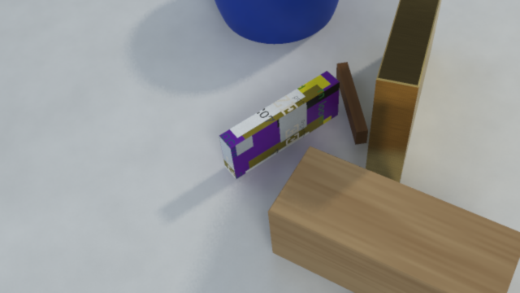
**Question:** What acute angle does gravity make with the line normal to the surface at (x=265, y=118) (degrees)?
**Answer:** 0

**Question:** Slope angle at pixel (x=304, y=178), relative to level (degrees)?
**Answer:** 0

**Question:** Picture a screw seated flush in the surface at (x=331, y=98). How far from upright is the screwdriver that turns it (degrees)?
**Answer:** 90

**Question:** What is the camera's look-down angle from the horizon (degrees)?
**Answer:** 53

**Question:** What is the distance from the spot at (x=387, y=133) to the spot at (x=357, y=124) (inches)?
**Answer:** 2.4

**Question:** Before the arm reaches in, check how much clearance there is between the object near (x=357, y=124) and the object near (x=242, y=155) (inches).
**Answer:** 0.3

